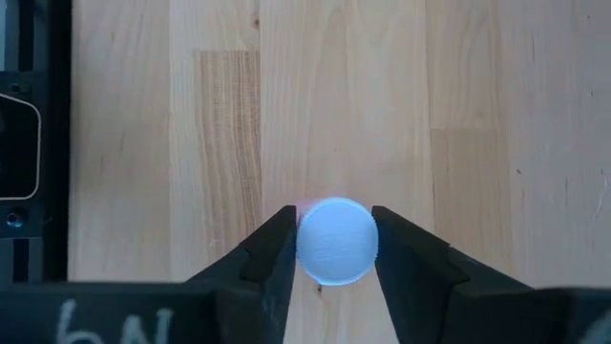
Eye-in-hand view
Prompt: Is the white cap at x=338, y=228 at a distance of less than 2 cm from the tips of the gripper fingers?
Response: Yes

